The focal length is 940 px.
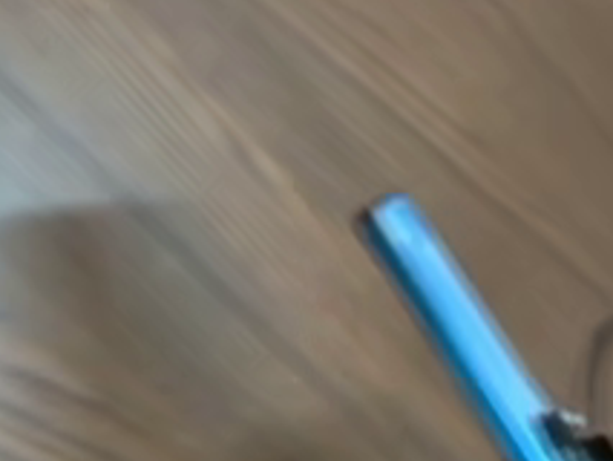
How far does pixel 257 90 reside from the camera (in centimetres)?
52.0

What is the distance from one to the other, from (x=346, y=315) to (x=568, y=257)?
7.80 inches

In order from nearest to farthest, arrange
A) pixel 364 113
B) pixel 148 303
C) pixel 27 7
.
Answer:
1. pixel 27 7
2. pixel 148 303
3. pixel 364 113

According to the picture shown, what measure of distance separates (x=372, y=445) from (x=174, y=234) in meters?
0.178

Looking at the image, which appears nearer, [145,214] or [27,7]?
[27,7]

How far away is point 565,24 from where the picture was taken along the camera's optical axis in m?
0.690

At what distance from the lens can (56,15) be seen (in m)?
0.444

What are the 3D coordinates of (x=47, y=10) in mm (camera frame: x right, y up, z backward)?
(-126, 108, -440)

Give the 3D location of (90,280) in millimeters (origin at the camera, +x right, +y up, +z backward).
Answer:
(-106, -25, -452)

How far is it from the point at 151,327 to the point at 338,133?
0.164 meters

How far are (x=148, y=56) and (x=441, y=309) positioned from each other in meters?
0.214

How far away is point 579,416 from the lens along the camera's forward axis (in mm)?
672

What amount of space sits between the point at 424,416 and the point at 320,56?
22.2 cm

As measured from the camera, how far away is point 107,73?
1.511ft

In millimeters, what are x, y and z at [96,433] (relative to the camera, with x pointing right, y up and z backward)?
(-102, -99, -452)

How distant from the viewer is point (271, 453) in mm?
518

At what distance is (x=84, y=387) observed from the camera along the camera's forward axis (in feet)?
1.471

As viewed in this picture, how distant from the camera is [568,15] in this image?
2.274 feet

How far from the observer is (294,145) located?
535 millimetres

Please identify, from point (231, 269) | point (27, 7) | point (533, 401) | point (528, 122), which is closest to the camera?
point (533, 401)

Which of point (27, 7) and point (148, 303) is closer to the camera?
point (27, 7)

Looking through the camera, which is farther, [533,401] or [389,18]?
[389,18]

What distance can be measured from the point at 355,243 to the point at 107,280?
16.2 centimetres
